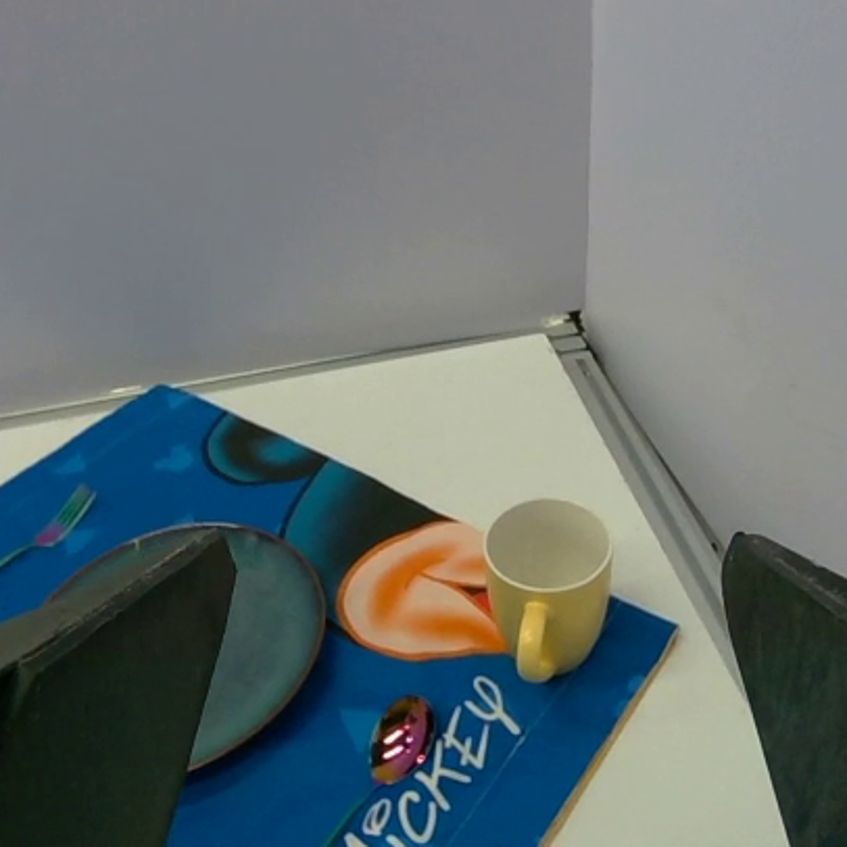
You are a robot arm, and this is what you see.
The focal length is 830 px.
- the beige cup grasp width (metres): 0.07
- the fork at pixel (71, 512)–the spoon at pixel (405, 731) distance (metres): 0.38
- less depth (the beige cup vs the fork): beige cup
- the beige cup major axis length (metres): 0.11
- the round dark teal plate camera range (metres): 0.58
